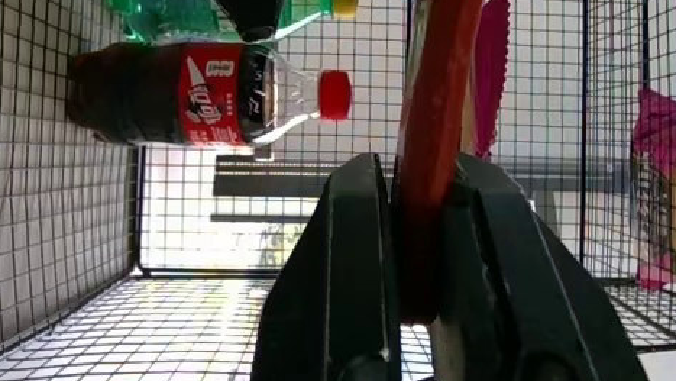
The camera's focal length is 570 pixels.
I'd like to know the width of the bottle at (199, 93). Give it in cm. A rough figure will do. 5cm
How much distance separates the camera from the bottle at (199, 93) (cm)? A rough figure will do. 29cm
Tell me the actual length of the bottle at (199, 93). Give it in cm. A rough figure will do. 15cm
